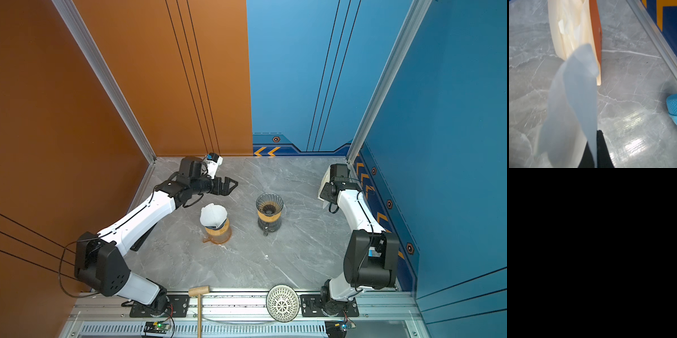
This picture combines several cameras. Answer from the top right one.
In the direction the gripper is pointing, how far off is the orange filter pack @ column 577, row 29 in mm? Number only. 84
What left/right and up/down correction puts the orange filter pack @ column 577, row 29 dead ahead of the jaws in mm? 26 to the left, then 89 up
